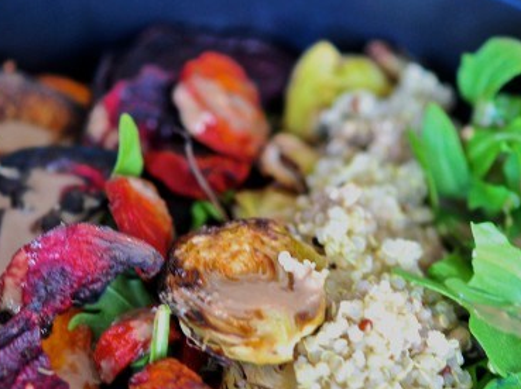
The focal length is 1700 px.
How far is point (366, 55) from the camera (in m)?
0.413
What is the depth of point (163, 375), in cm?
32.5
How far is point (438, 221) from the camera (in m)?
0.379
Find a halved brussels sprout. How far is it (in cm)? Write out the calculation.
Position in the image: (246, 291)
Edge pixels: (167, 269), (324, 312)
Apparent size = √((324 - 167)² + (312 - 269)²) = 163 px
True size ≈ 3.2 cm
Depth = focal length · true size / apparent size = 1700 · 3.2 / 163 = 33.4 cm
